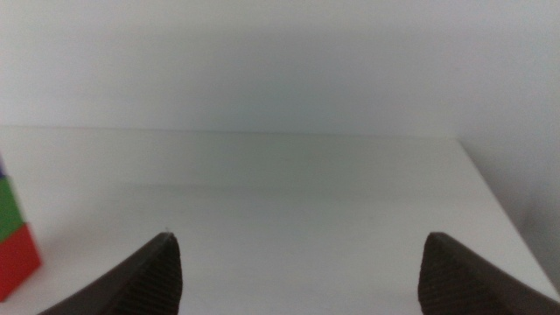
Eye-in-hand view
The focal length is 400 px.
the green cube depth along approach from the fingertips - 21.0 centimeters.
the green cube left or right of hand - Left.
